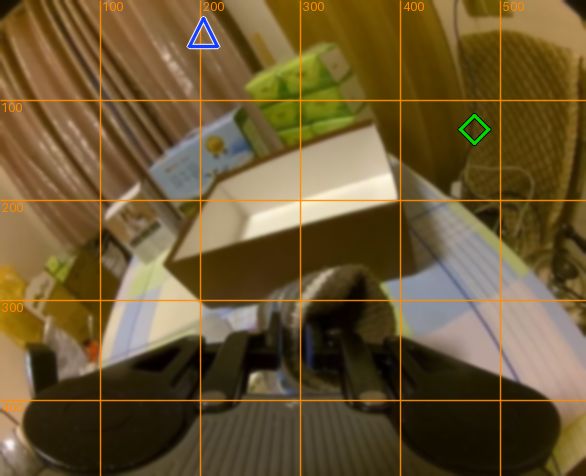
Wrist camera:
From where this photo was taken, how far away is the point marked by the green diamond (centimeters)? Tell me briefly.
It's roughly 64.7 cm from the lens.
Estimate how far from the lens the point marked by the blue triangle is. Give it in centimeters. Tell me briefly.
Maybe 102.4 cm.
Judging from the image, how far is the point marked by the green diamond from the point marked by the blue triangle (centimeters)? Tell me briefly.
~133.4 cm
